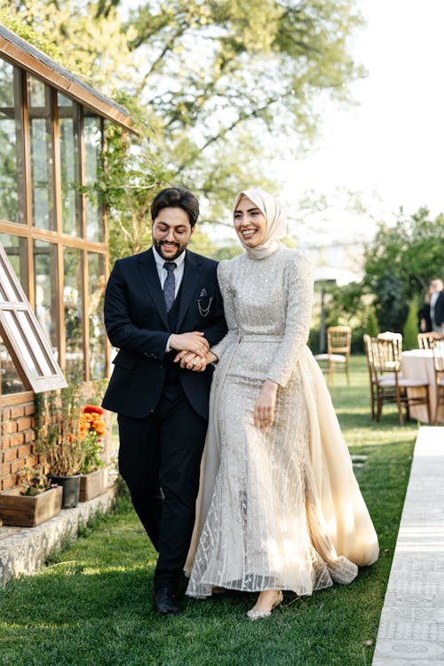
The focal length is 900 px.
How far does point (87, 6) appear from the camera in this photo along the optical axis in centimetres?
1927

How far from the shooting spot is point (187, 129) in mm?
19250

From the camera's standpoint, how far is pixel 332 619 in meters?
4.18

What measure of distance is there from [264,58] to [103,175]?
42.9ft

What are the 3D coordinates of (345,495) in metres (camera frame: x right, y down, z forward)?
(0.66, 0.87, 4.83)

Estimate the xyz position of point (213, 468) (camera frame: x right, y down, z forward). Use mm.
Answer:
(-43, 694, 4637)

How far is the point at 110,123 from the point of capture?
8.06 m

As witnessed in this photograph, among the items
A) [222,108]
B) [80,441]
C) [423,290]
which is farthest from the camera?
[423,290]

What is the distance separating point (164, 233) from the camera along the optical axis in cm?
448

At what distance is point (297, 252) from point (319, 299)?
96.6 feet

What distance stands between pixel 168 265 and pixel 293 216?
1570cm

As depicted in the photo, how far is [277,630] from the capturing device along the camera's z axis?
13.2 ft

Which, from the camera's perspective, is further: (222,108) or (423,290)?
(423,290)

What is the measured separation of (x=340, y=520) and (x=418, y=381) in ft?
27.1

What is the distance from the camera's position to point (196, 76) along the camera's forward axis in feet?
63.0

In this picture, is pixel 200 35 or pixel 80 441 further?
pixel 200 35

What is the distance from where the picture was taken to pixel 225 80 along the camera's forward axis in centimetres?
1970

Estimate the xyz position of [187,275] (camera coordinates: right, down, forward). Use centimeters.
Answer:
(-17, -29, 459)

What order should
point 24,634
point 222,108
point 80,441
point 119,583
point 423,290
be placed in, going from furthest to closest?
1. point 423,290
2. point 222,108
3. point 80,441
4. point 119,583
5. point 24,634

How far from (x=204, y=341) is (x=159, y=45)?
53.7 feet

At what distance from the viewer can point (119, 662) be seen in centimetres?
375

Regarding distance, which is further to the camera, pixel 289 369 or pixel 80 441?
pixel 80 441

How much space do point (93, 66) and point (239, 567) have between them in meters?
8.82
